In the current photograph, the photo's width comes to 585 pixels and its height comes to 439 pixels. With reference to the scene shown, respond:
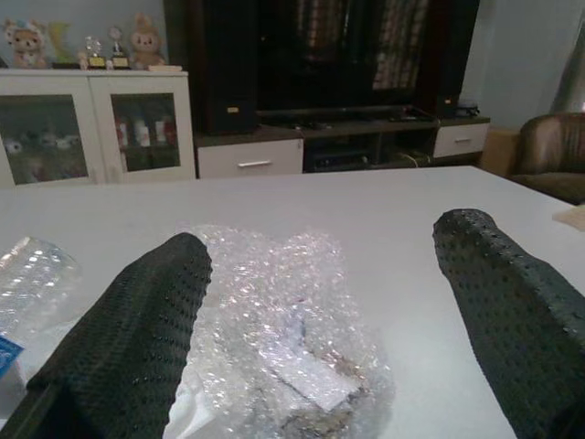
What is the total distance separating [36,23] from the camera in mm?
1225

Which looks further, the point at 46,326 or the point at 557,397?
the point at 46,326

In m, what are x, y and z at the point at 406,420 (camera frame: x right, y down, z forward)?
(0.074, 0.136, 0.247)

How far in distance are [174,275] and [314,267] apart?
0.235m

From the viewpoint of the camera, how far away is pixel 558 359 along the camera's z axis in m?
0.057

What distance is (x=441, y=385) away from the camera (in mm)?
274

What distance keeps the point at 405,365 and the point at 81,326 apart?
27.6 centimetres

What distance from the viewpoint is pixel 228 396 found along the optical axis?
0.739 ft

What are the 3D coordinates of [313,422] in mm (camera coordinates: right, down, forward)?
(10, 124, 223)

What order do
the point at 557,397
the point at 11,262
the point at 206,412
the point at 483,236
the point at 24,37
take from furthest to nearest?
the point at 24,37 → the point at 11,262 → the point at 206,412 → the point at 483,236 → the point at 557,397

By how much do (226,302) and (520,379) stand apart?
223 mm

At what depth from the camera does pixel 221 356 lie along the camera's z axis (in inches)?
9.51

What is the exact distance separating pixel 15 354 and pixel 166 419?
0.226 meters

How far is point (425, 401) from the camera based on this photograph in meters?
0.261

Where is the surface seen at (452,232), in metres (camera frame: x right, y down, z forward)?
(0.039, 0.004, 0.093)

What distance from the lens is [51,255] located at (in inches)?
10.27

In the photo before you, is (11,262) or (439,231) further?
(11,262)

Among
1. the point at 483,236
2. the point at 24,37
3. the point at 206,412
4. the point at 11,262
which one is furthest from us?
the point at 24,37

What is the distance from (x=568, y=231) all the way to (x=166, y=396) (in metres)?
0.633

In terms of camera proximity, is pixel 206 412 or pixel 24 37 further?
pixel 24 37

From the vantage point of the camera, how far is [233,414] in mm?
219

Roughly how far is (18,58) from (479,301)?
160.5cm

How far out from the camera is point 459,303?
0.090 metres
